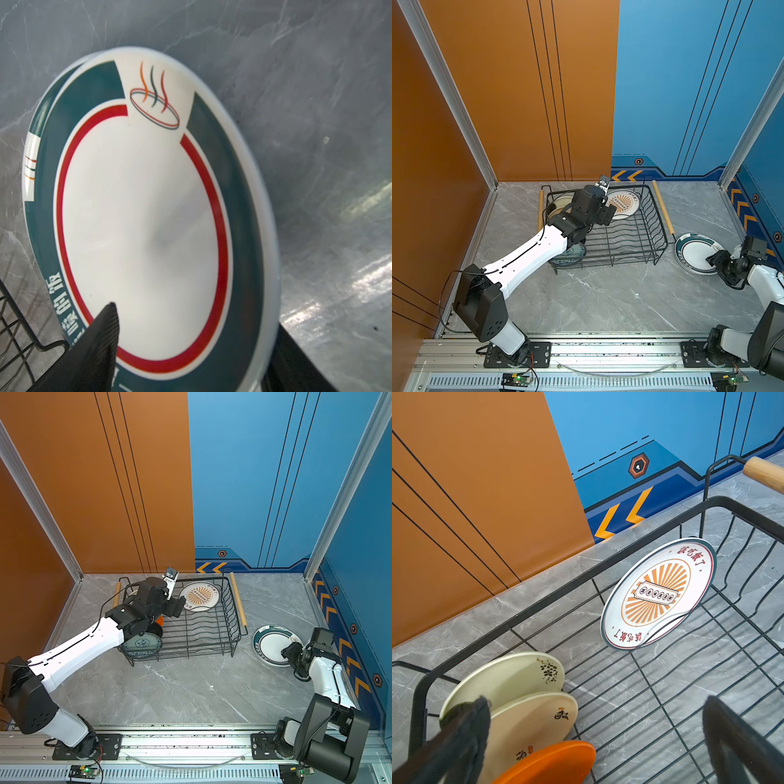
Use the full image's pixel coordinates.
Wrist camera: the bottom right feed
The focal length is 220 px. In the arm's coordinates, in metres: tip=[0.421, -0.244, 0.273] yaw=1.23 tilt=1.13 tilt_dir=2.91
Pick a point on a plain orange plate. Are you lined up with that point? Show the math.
Plain orange plate: pixel (556, 762)
Where the gripper would land if it went straight down: (638, 746)
Gap right in the image ≈ -0.077 m
Gap up in the image ≈ -0.014 m
Image right, in the arm's axes = (cos(yaw), sin(yaw)) = (cos(1.23), sin(1.23)) = (0.334, 0.942)
Image up, in the arm's axes = (-sin(yaw), cos(yaw)) = (-0.942, 0.334)
Move = gap right × image right + gap up × image up = -0.077 × (0.334, 0.942) + (-0.014) × (-0.942, 0.334) = (-0.013, -0.077) m
Goal = tip + move = (0.421, -0.244) + (-0.013, -0.077) = (0.408, -0.321) m
Distance to move = √((-0.013)² + (-0.077)²) = 0.078 m
Lined up (within 0.02 m)? 0.078 ≥ 0.02, so no
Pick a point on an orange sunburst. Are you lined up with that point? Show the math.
Orange sunburst: pixel (658, 592)
Where the gripper would land if it went straight down: (638, 746)
Gap right in the image ≈ 0.053 m
Gap up in the image ≈ 0.157 m
Image right, in the arm's axes = (cos(yaw), sin(yaw)) = (cos(1.23), sin(1.23)) = (0.334, 0.942)
Image up, in the arm's axes = (-sin(yaw), cos(yaw)) = (-0.942, 0.334)
Move = gap right × image right + gap up × image up = 0.053 × (0.334, 0.942) + 0.157 × (-0.942, 0.334) = (-0.130, 0.102) m
Goal = tip + move = (0.421, -0.244) + (-0.130, 0.102) = (0.291, -0.142) m
Distance to move = √((-0.130)² + 0.102²) = 0.165 m
Lined up (within 0.02 m)? 0.165 ≥ 0.02, so no
